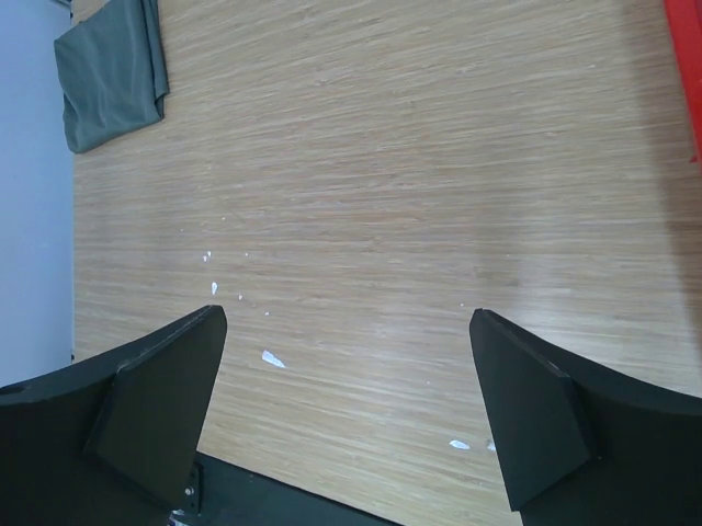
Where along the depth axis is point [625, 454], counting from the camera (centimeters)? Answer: 6.5 cm from the camera.
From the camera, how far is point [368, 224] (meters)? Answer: Maybe 0.436 m.
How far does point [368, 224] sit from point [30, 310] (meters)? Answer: I get 0.644 m.
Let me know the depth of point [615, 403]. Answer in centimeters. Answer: 6.8 cm.
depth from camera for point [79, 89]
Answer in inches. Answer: I'd say 26.2 in.
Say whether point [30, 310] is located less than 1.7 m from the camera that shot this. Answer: yes
